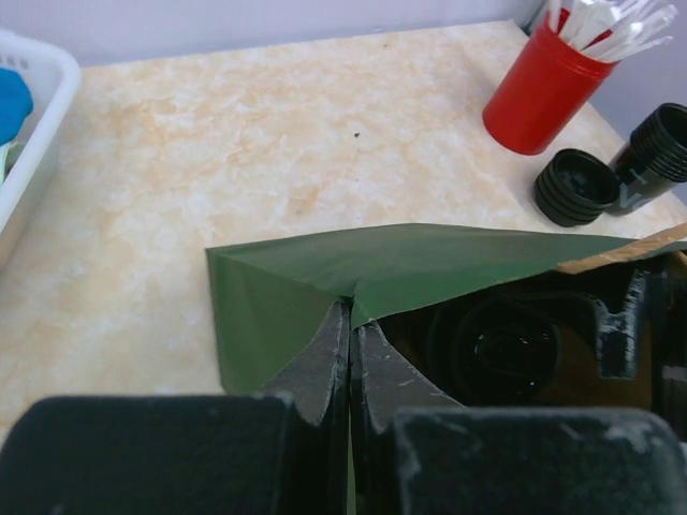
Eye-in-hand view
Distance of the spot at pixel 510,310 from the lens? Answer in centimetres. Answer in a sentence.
Looking through the camera, the spot at pixel 510,310 is about 26.0 centimetres away.

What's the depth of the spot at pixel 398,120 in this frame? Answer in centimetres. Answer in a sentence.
In this image, the depth of the spot at pixel 398,120 is roughly 61.5 centimetres.

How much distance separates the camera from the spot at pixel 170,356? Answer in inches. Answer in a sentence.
In camera coordinates, the spot at pixel 170,356 has a depth of 15.4 inches.

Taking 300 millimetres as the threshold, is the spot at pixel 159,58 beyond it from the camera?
yes

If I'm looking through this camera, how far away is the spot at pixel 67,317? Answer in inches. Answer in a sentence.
The distance between the lens and the spot at pixel 67,317 is 15.3 inches.

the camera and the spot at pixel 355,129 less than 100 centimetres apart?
yes

